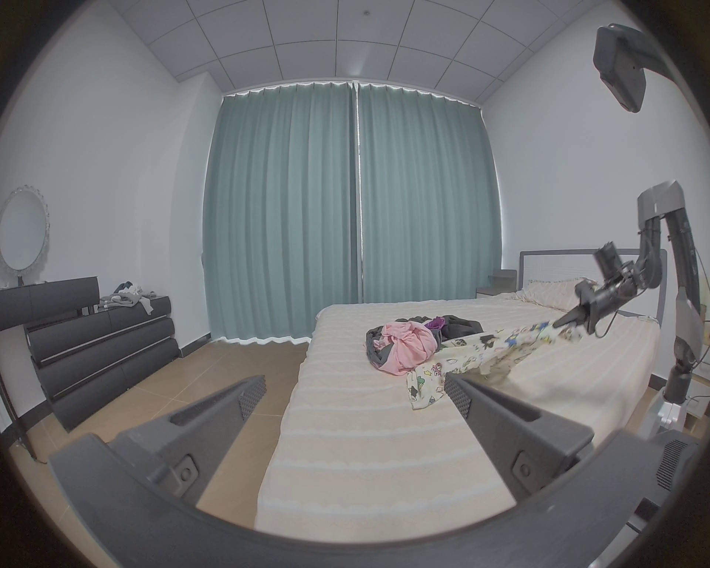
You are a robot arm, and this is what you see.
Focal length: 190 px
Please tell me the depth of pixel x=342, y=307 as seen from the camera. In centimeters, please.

141.1 cm.

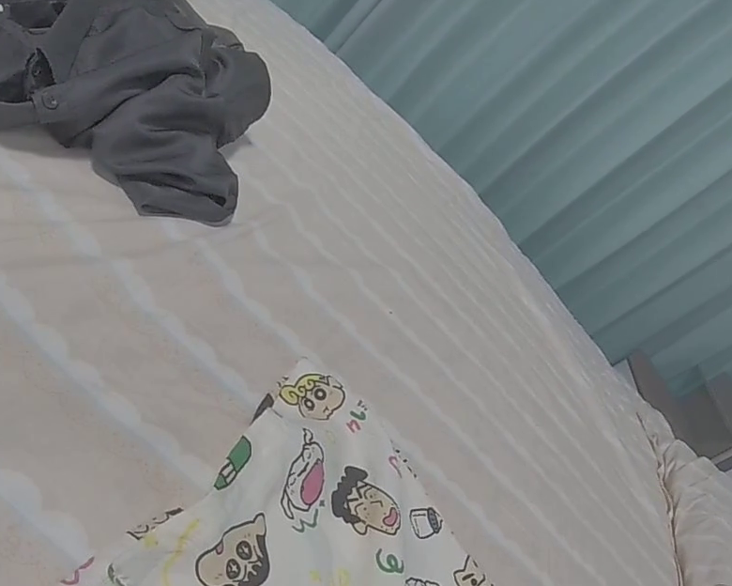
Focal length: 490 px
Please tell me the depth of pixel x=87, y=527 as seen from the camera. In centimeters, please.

19.2 cm.

